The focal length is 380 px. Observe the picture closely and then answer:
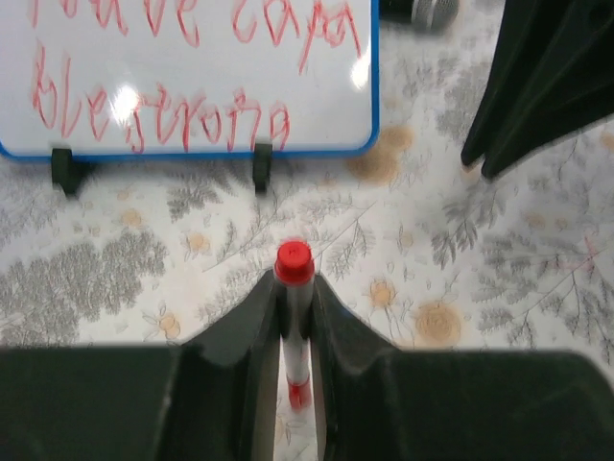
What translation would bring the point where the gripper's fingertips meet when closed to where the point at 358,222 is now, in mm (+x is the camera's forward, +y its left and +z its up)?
(128, -45, 27)

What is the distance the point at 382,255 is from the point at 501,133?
107mm

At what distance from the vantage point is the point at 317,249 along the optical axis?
0.264 meters

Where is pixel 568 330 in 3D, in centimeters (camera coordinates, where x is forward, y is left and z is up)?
(22.7, -16.4, -5.9)

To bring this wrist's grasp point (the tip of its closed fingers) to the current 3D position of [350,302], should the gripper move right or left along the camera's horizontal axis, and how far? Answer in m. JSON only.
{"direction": "right", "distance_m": 0.034}

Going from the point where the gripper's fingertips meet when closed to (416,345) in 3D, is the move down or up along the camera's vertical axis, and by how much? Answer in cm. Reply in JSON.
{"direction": "down", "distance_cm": 4.8}

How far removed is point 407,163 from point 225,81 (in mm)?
159

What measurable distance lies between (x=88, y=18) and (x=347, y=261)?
10.48 inches

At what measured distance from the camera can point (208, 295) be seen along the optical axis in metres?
0.244

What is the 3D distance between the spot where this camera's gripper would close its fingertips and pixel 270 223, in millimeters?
132

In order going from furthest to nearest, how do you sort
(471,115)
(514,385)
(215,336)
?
1. (471,115)
2. (215,336)
3. (514,385)

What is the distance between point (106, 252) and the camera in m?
0.264

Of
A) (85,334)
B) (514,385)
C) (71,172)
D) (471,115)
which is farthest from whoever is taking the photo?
(471,115)

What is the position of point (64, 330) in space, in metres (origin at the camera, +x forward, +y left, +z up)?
(0.231, 0.145, -0.060)

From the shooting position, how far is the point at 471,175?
0.304m

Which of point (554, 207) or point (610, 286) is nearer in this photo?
point (610, 286)

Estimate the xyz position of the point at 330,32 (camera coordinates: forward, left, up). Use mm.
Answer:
(279, -23, 151)

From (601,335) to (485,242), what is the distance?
85 millimetres

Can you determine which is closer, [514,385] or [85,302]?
[514,385]

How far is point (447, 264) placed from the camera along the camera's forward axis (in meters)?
0.256

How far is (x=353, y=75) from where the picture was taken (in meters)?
0.280

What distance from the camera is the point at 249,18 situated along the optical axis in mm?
280

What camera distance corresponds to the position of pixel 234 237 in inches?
10.64

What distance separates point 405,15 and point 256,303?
43.9 cm

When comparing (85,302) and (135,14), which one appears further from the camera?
(135,14)

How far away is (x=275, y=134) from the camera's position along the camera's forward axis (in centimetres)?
28.4

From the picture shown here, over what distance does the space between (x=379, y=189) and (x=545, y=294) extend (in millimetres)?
133
